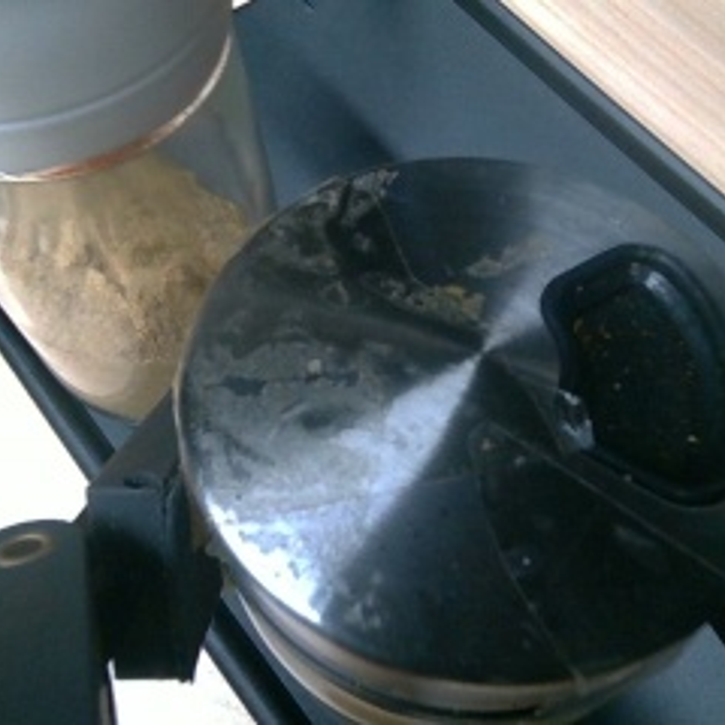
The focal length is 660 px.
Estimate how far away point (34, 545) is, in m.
0.067
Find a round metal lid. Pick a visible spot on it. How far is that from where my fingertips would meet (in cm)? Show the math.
Where the fingertips would meet: pixel (428, 401), depth ≈ 11.2 cm
Round metal lid: pixel (487, 421), depth ≈ 6.8 cm
Ahead = object depth - fingertip depth = 6.8 - 11.2 = -4.4 cm
Right of the fingertips ≈ 0.3 cm
Down from the fingertips ≈ -0.1 cm
Total distance = sqrt(ahead^2 + right^2 + down^2) = sqrt((-4.4)^2 + 0.3^2 + (-0.1)^2) = 4.4 cm
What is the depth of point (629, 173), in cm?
23.9
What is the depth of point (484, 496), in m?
0.064
